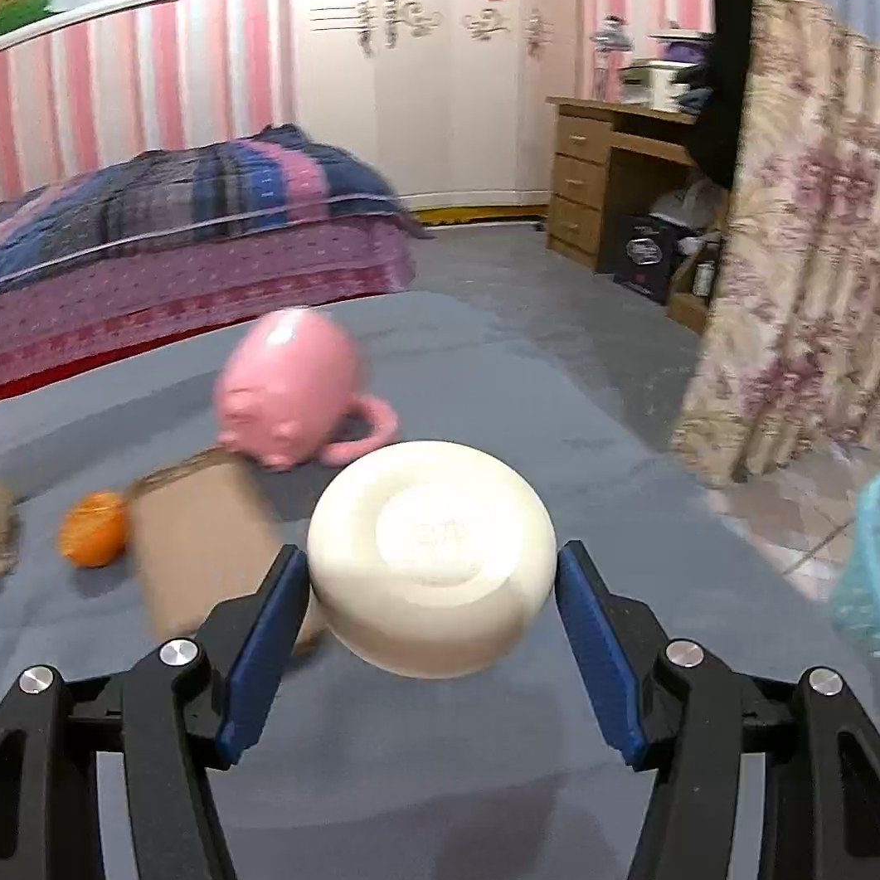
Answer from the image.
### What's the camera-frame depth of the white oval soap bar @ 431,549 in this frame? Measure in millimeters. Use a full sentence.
Seen from the camera, the white oval soap bar @ 431,549 lies at a depth of 109 millimeters.

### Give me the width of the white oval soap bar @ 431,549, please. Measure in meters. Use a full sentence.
A grasp on the white oval soap bar @ 431,549 requires a jaw opening of about 0.056 meters.

